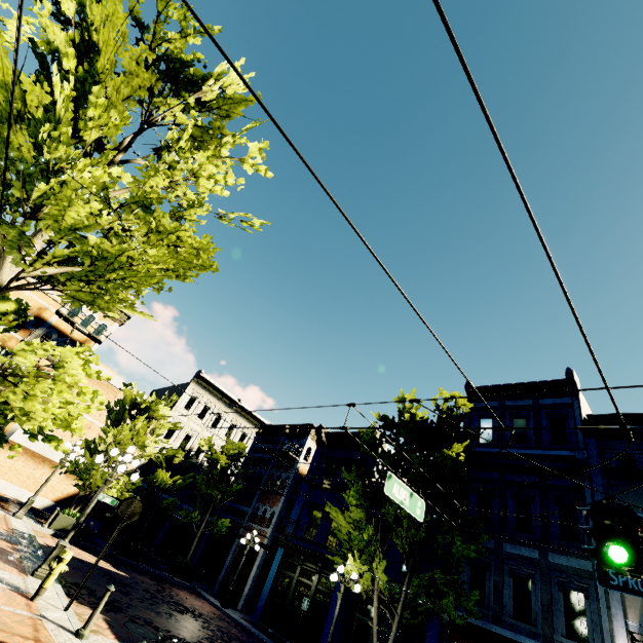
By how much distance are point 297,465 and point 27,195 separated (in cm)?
2371

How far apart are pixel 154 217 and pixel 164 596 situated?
16.9 metres

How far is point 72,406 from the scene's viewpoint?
213 inches

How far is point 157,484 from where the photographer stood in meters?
19.8

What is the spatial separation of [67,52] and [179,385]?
3484 centimetres

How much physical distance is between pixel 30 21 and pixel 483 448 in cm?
2168

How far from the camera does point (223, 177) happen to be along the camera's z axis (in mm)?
6614

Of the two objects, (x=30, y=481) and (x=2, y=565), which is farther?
(x=30, y=481)

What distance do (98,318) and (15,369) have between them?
878 inches

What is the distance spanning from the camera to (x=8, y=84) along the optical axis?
163 inches

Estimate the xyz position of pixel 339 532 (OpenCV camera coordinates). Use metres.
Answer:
(0.79, 9.32, 14.58)

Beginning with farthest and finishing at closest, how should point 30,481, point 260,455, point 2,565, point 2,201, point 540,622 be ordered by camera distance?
point 260,455 > point 30,481 > point 540,622 > point 2,565 > point 2,201

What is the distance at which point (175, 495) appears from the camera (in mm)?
27812

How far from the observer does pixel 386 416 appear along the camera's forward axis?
15548 mm

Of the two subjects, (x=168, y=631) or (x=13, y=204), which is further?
(x=168, y=631)

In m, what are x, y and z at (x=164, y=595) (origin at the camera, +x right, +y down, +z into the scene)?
(-6.99, 12.21, 14.69)

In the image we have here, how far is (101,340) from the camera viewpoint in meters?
22.3

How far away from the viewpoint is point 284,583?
61.5ft

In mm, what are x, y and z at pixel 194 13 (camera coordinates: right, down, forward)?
(-884, -2142, 2270)

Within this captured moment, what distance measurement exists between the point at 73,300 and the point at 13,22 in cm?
650

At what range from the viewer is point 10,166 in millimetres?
4866

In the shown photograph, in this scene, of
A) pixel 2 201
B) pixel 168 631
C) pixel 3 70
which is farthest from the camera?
pixel 168 631

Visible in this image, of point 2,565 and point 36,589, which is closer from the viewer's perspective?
point 36,589
